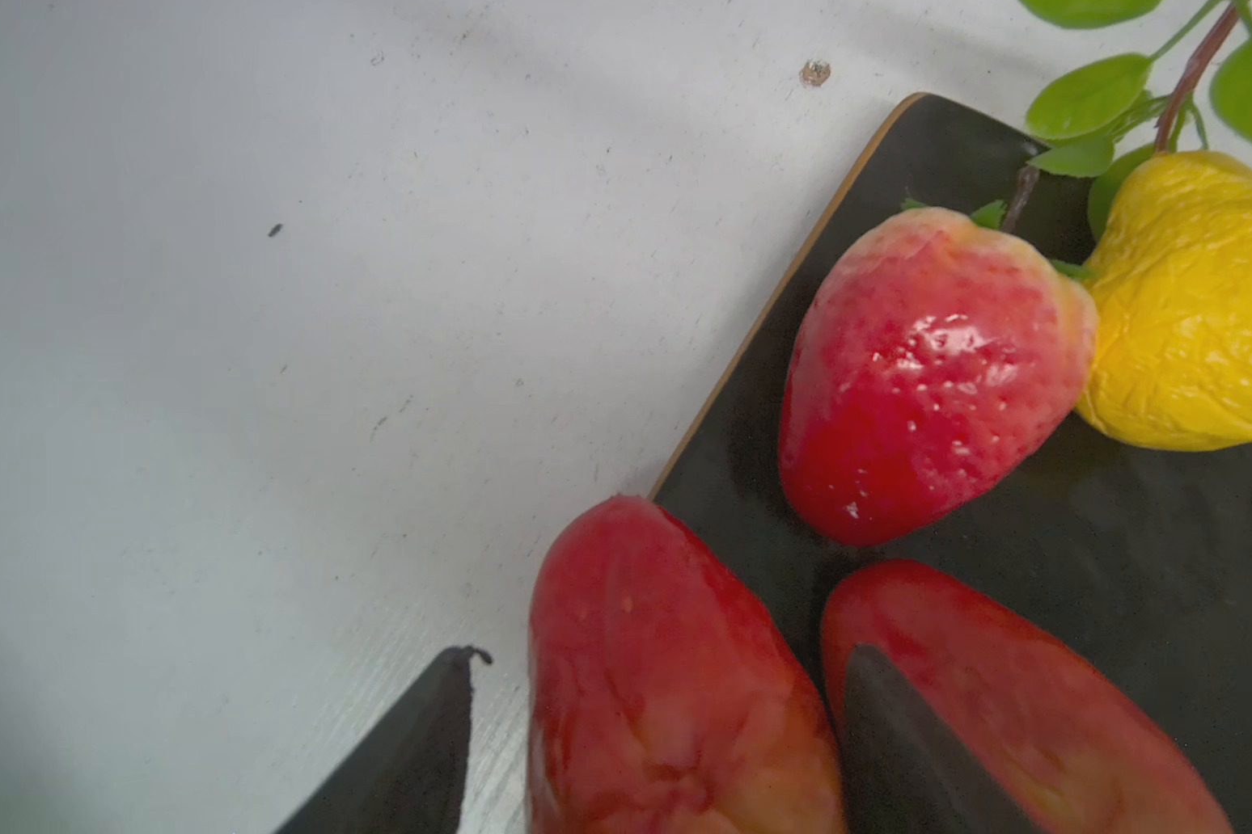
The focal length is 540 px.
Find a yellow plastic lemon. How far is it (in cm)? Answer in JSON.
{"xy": [1228, 270], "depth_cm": 10.8}
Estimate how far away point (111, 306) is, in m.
0.19
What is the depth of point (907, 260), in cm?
11.5
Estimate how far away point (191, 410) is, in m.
0.18
